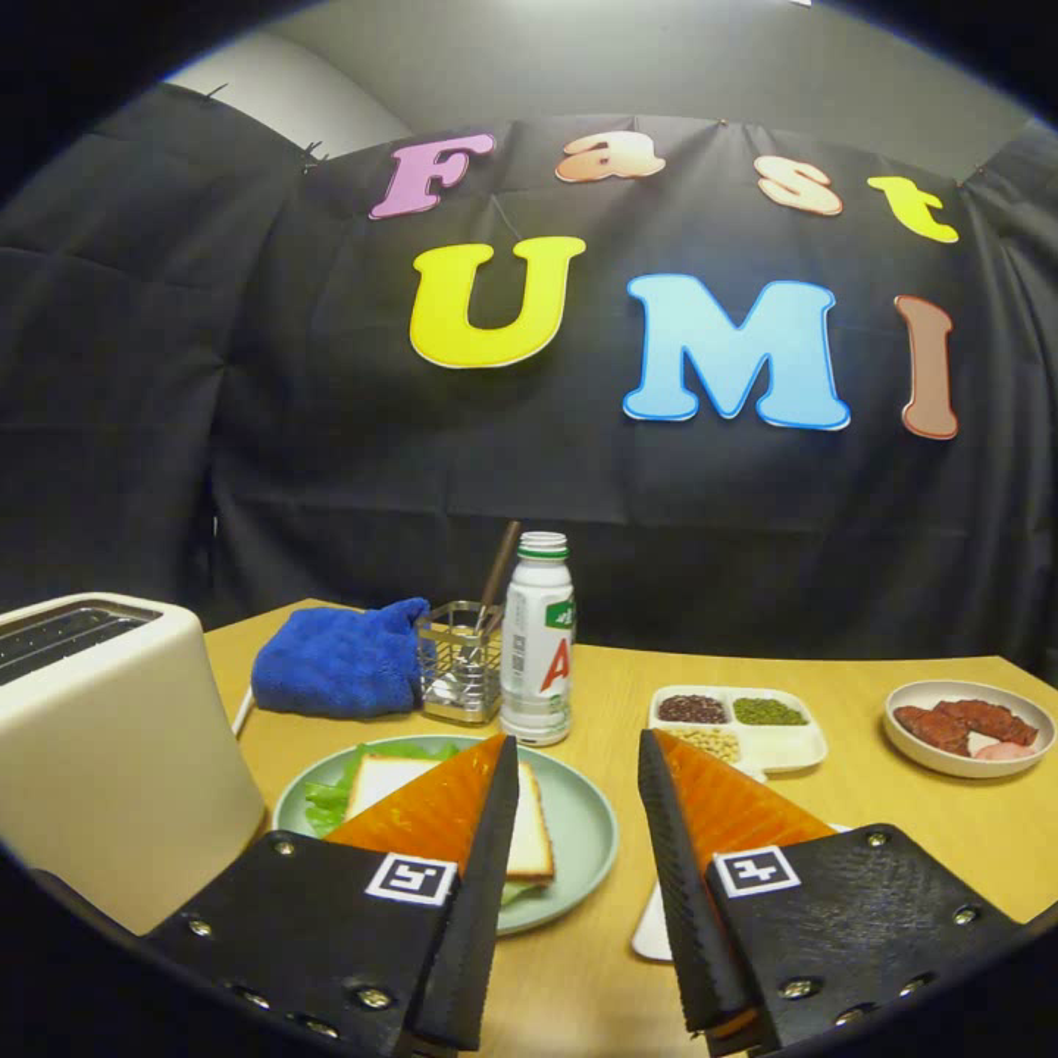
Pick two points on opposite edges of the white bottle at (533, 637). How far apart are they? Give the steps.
Actual span ≈ 5.8 cm
Opposite edges: (501, 636), (573, 640)
Span in pixels = sqrt((573 - 501)^2 + (640 - 636)^2) = 72 px
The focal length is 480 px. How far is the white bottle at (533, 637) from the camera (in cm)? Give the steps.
Distance from the camera = focal length * actual span / span in pixels = 480 * 5.8 / 72 = 38.7 cm
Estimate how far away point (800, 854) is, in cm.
6.4
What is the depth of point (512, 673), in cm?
37.9
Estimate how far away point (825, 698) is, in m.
0.471
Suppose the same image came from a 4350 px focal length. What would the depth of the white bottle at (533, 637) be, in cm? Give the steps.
Distance from the camera = focal length * actual span / span in pixels = 4350 * 5.8 / 72 = 350.4 cm
